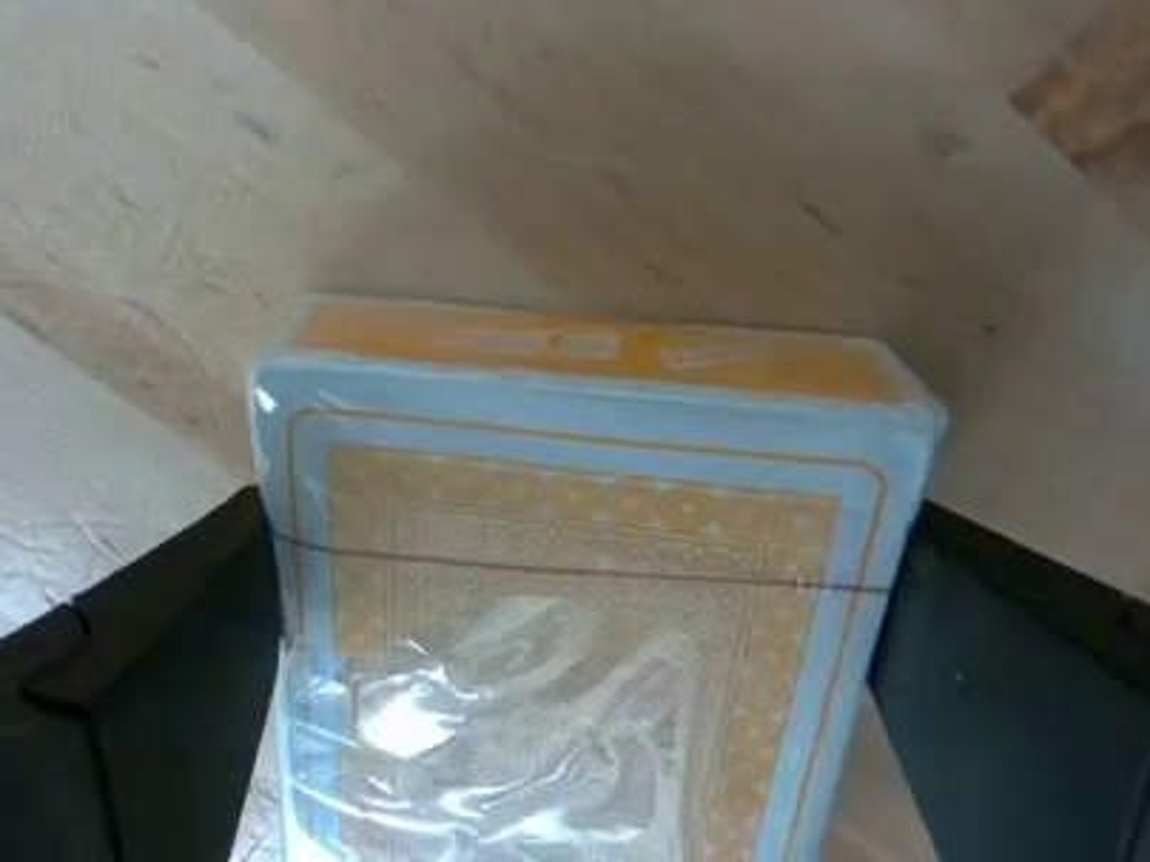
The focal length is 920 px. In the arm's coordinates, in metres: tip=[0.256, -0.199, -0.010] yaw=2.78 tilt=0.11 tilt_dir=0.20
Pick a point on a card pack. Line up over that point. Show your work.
Card pack: at (579, 479)
Where the gripper would land: (571, 518)
Error right in the image ≈ 0.001 m
Error up in the image ≈ 0.014 m
Image right, in the arm's axes = (cos(yaw), sin(yaw)) = (cos(2.78), sin(2.78)) = (-0.935, 0.354)
Image up, in the arm's axes = (-sin(yaw), cos(yaw)) = (-0.354, -0.935)
Move = error right * image right + error up * image up = 0.001 * (-0.935, 0.354) + 0.014 * (-0.354, -0.935) = (-0.006, -0.013) m
Goal = tip + move = (0.256, -0.199) + (-0.006, -0.013) = (0.250, -0.212) m
Length of the move = sqrt((-0.006)^2 + (-0.013)^2) = 0.014 m
Already lined up (within 0.02 m)? 0.014 < 0.02, so yes
